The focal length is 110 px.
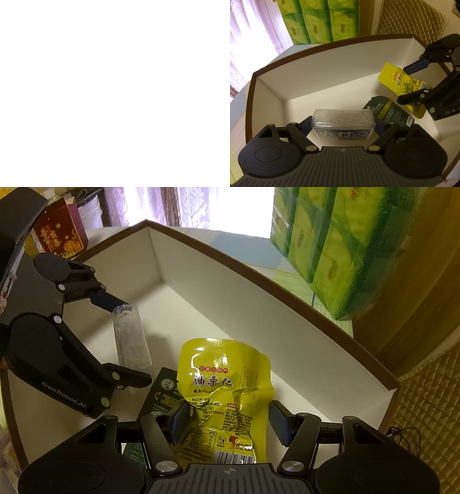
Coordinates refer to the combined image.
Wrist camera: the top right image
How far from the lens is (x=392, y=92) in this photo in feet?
0.78

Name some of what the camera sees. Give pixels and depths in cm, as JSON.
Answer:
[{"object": "open white box", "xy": [310, 80], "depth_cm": 20.3}, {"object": "pouch", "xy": [399, 85], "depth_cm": 14.1}]

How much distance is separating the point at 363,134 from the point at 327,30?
30.5 cm

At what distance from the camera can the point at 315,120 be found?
0.13 meters

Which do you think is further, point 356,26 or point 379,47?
point 356,26

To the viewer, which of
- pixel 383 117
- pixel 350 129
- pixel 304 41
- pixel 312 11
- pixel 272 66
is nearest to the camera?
pixel 350 129

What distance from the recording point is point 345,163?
47 mm

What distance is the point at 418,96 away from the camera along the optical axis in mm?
116

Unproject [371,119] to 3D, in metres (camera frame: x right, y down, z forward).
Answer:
(0.035, 0.034, 0.125)

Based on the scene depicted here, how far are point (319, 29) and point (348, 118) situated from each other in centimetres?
29.3

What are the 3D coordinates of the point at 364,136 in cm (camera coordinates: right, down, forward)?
(3.0, 6.2, 13.6)

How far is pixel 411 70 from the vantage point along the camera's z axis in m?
0.16

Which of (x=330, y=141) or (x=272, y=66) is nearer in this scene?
(x=272, y=66)

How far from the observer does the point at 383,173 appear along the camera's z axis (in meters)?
0.04

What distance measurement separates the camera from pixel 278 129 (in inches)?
3.27

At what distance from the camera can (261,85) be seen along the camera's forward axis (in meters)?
0.15

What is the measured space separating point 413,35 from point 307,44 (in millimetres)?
338

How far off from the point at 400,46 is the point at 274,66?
24.9cm
